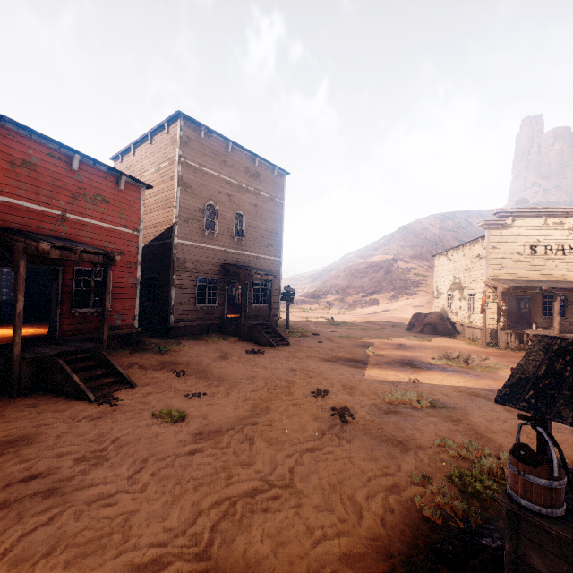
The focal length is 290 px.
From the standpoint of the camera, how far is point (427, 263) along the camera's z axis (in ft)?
189

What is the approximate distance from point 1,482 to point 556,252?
1036 inches

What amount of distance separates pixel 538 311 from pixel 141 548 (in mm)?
23751

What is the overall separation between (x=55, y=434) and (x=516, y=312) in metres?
29.9

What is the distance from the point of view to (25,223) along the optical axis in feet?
27.3

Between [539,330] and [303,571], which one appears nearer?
[303,571]

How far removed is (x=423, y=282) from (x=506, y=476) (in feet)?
152

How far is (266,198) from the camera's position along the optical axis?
61.4 feet

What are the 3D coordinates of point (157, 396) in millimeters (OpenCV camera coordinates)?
(-3191, 2705, 7066)

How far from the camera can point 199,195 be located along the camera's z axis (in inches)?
583

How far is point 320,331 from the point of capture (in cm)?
2091

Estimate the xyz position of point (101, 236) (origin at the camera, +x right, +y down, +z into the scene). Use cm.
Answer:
(-680, -183, 1054)

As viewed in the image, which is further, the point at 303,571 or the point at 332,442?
the point at 332,442

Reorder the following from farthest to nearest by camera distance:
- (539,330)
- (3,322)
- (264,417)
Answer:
(539,330)
(3,322)
(264,417)

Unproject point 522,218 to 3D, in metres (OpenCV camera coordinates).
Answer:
(15.57, -4.46, 18.91)

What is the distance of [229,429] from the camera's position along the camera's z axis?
550 centimetres

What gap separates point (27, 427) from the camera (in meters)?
5.29

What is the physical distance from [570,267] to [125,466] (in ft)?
83.0

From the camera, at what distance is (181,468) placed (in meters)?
4.25

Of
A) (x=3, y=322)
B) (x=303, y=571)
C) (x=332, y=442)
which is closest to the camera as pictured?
(x=303, y=571)

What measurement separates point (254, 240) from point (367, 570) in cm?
1637

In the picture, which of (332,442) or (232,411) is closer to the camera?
(332,442)

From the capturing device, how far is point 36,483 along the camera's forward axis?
3.81m
